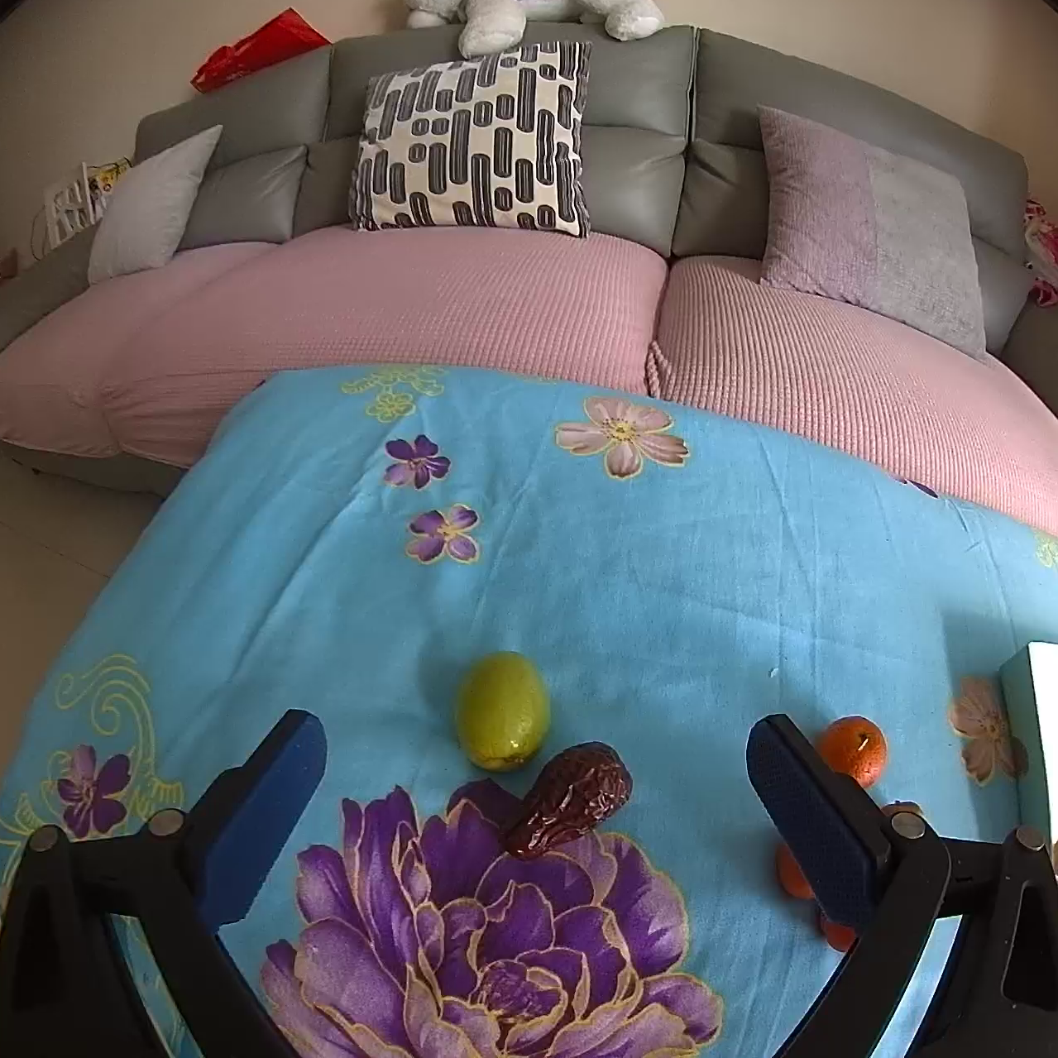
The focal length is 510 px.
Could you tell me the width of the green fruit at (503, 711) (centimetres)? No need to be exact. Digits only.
4

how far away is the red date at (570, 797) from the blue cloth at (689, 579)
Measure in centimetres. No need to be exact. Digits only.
14

